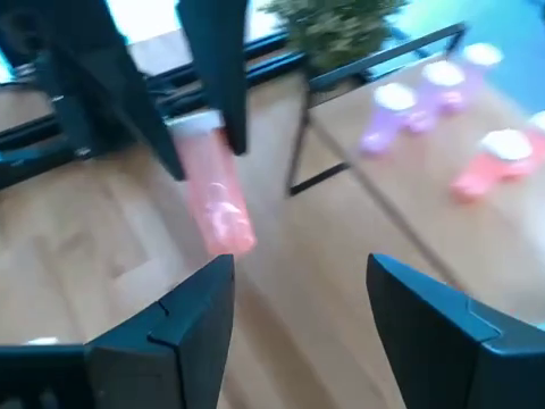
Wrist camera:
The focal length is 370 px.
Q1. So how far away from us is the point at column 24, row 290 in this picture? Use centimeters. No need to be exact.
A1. 39

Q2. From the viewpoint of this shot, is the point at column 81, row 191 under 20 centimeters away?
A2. no

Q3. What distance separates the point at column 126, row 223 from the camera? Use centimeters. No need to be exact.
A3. 44

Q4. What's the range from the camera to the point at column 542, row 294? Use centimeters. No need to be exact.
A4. 27

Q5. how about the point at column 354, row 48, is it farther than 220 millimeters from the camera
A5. yes

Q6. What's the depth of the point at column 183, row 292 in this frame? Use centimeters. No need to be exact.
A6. 8

